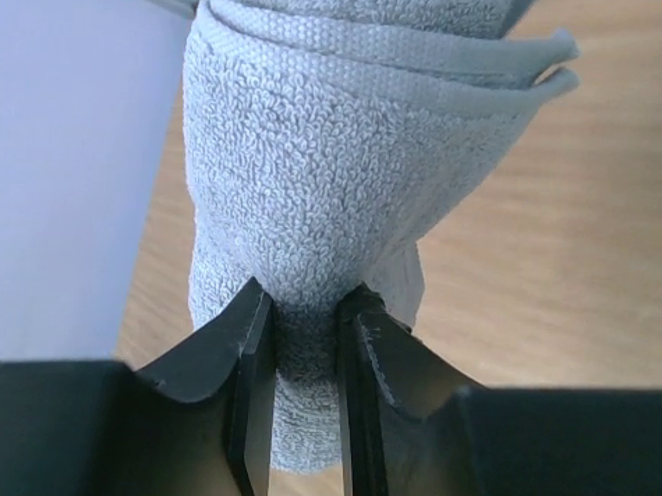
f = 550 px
(1) How far away from the viewer does pixel <130, 120> sit (cm)?
Solution: 81.0
(2) How far away from the viewer does pixel <87, 92> sit (cm)?
Solution: 76.4
(3) How far away from the viewer does pixel <402, 102> sit (cm)?
Solution: 9.1
(4) How far away from the viewer does pixel <73, 166> sit (cm)?
Solution: 77.4
(5) How far away from the viewer does pixel <411, 64> sit (cm)?
Solution: 9.1
(6) How far away from the viewer does pixel <406, 0> sit (cm)?
Solution: 8.9
